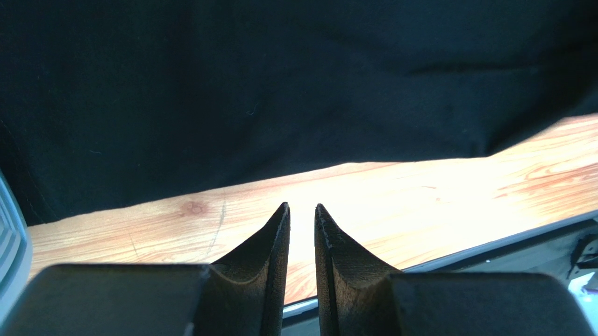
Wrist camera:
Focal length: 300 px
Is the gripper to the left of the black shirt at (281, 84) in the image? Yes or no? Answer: no
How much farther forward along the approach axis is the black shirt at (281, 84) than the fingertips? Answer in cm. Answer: About 5.7 centimetres along the axis.
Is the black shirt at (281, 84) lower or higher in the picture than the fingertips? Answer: The black shirt at (281, 84) is higher in the picture.
